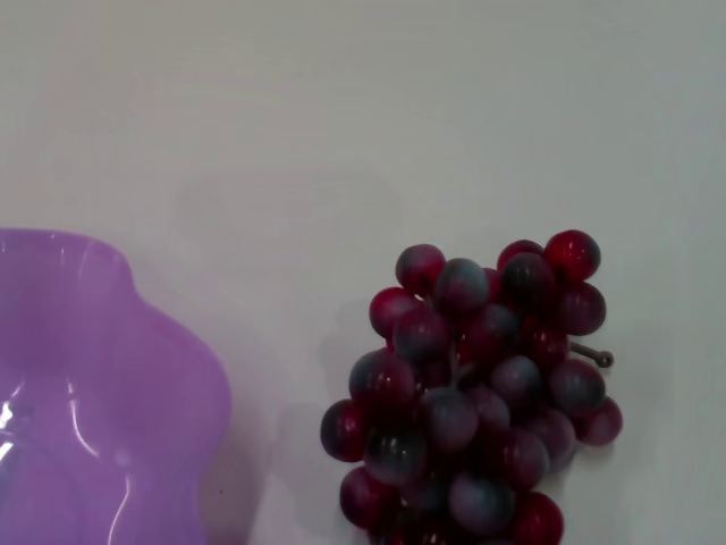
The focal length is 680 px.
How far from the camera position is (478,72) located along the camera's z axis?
1.240 feet

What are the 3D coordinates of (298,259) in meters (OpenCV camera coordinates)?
(-0.032, -0.007, 0.310)

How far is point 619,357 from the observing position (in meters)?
0.276

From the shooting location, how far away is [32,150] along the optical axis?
1.188 ft

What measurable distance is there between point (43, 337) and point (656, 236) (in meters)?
0.260

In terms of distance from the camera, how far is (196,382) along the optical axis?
0.790 feet

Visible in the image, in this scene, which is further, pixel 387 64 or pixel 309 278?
pixel 387 64

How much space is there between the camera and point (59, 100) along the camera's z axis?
1.264 ft

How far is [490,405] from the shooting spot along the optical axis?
0.223 meters

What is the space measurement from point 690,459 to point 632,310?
2.49 inches

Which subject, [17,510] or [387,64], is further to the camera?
[387,64]

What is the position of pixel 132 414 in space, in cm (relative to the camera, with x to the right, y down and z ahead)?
(-9.0, 5.3, 26.0)

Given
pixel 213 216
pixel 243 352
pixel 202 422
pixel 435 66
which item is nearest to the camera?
pixel 202 422

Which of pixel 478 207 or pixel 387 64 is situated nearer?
pixel 478 207

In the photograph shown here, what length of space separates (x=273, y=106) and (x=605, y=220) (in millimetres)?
182

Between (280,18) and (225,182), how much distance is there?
0.443ft

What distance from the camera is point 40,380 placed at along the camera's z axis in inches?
10.91

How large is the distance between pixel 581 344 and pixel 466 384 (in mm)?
71

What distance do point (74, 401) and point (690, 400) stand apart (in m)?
0.237

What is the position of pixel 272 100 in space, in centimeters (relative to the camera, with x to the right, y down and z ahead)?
(-5.3, -9.5, 37.5)

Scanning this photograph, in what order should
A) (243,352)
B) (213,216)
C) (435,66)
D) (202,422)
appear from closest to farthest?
(202,422), (243,352), (213,216), (435,66)

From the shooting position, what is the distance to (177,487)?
238mm

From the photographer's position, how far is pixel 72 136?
1.202 ft
